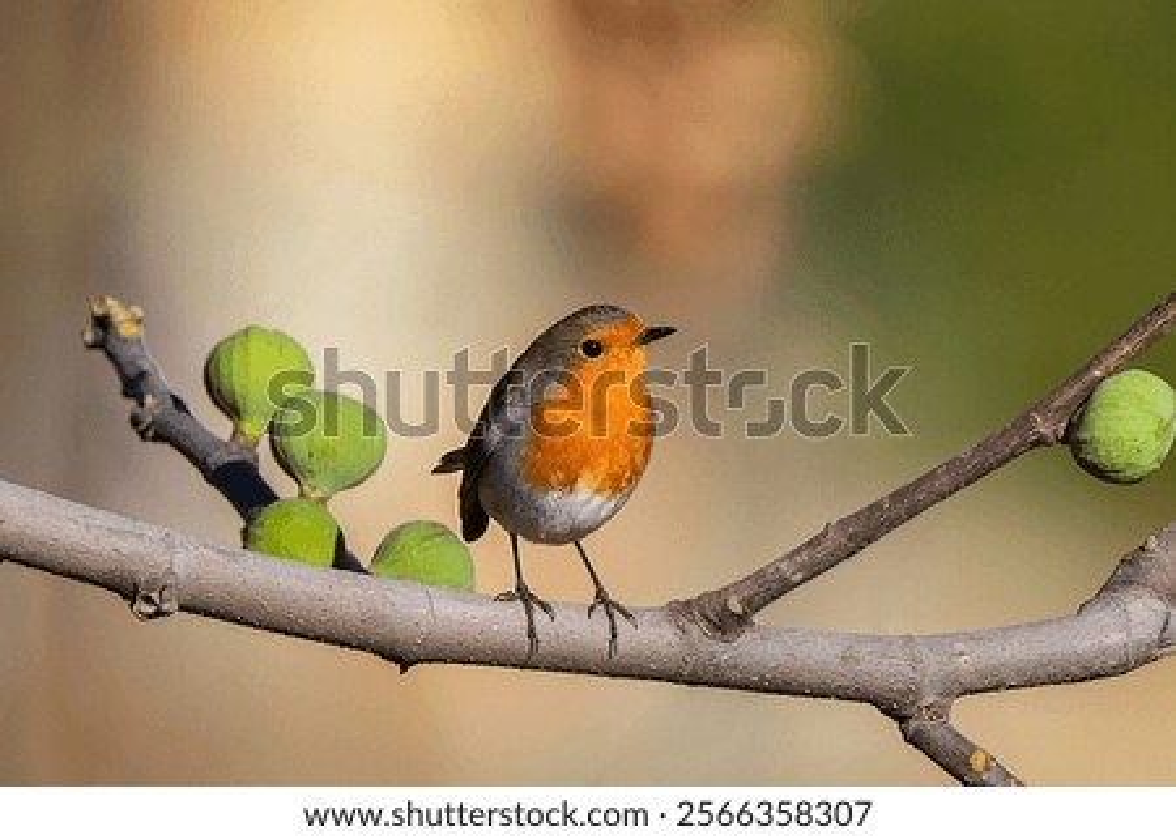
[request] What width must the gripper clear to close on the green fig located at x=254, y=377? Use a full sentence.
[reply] The breadth of the green fig located at x=254, y=377 is about 3.8 cm.
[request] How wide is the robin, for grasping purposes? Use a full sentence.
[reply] Side to side, the width of the robin is about 7.0 cm.
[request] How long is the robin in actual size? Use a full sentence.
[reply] Judging from the image, the robin is about 14.5 cm long.
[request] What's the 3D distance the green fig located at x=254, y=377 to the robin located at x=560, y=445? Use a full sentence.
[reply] Measured point to point, the green fig located at x=254, y=377 and the robin located at x=560, y=445 are 26.4 cm apart.
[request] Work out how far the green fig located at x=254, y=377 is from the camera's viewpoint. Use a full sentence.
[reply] Along the camera's viewing axis, the green fig located at x=254, y=377 is 94.5 cm out.
